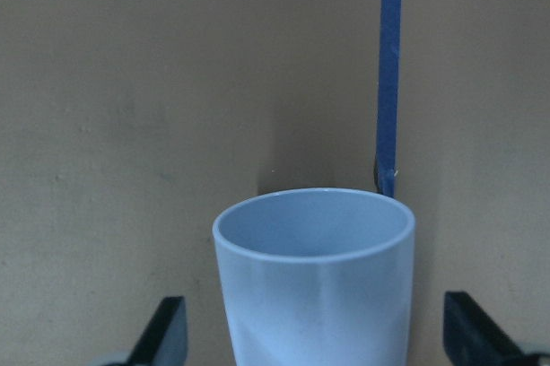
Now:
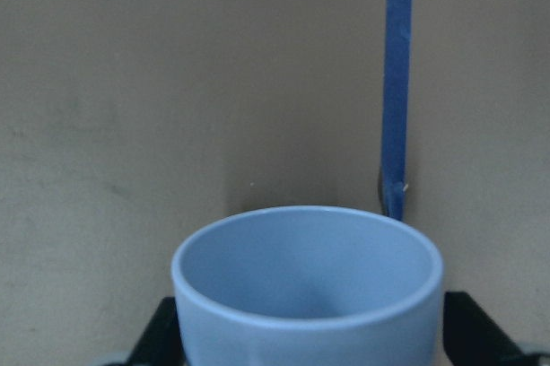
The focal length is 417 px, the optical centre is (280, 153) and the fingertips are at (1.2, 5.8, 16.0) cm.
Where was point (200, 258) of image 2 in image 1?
[232, 225]
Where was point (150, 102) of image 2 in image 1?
[192, 105]
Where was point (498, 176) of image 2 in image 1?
[470, 164]
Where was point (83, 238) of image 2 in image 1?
[136, 215]
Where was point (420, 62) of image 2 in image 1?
[407, 73]
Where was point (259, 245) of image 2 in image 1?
[279, 220]
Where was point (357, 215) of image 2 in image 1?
[353, 193]
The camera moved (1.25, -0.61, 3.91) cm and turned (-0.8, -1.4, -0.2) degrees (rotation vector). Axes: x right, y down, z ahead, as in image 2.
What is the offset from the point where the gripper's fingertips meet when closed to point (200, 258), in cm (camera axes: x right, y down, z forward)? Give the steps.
Same point in image 1: (232, 225)
Lens distortion: small
Corrected for the turn = (232, 225) rotated by (0.8, 1.4, 0.2) degrees = (242, 219)
Disparity in x = 242 - 200 = 42 px
Pixels from centre = 242 - 280 = -38 px
Depth = (focal length × move right - pixels from centre × move ahead) / disparity = (417 × 1.25 - (-38) × 3.91) / 42 = (521.25 - (-148.58)) / 42 = 669.83 / 42 = 15.9 cm
Right of the camera = (x - centre x) × depth / focal length = (200 - 280) × 15.9 / 417 = -3.1 cm
Down from the camera = (y - centre y) × depth / focal length = (258 - 153) × 15.9 / 417 = 4.0 cm
Offset = (right, down, depth) - fingertips = (-3.1, 4.0, 15.9) - (1.2, 5.8, 16.0) = (-4.3, -1.8, -0.1) cm
Would the fingertips close on that exact spot? no
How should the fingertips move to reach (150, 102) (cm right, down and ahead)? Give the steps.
Same point in image 1: (192, 105)
Lens distortion: small
Corrected for the turn = (192, 105) rotated by (0.8, 1.4, 0.2) degrees = (203, 99)
Disparity in x = 203 - 150 = 53 px
Pixels from centre = 203 - 280 = -77 px
Depth = (focal length × move right - pixels from centre × move ahead) / disparity = (417 × 1.25 - (-77) × 3.91) / 53 = (521.25 - (-301.07)) / 53 = 822.32 / 53 = 15.5 cm
Right of the camera = (x - centre x) × depth / focal length = (150 - 280) × 15.5 / 417 = -4.8 cm
Down from the camera = (y - centre y) × depth / focal length = (102 - 153) × 15.5 / 417 = -1.9 cm
Offset = (right, down, depth) - fingertips = (-4.8, -1.9, 15.5) - (1.2, 5.8, 16.0) = (-6.0, -7.7, -0.5) cm
Would the fingertips close on that exact spot? no
